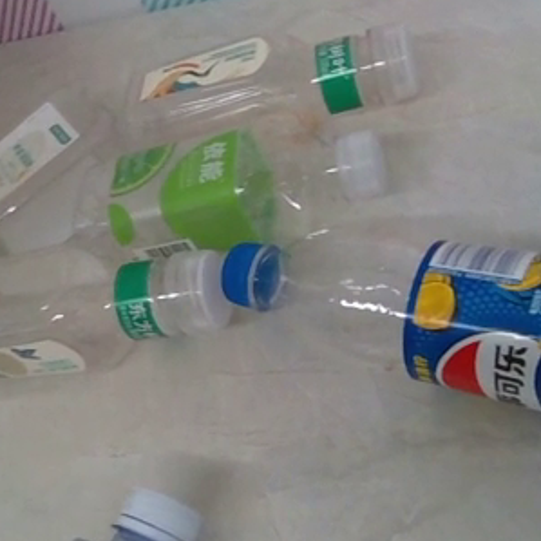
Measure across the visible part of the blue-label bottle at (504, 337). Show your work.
Actual span: about 5.4 cm
Edges: (496, 398), (516, 249)
Span in the image = sqrt((516 - 496)^2 + (398 - 249)^2) = 150 px
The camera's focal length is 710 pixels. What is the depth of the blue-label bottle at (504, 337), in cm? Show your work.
Depth = focal length * actual span / span in the image = 710 * 5.4 / 150 = 25.6 cm
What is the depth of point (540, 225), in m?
0.322
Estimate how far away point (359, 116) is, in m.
0.390
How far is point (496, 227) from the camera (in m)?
0.331
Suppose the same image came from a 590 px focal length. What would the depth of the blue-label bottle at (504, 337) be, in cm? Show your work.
Depth = focal length * actual span / span in the image = 590 * 5.4 / 150 = 21.2 cm
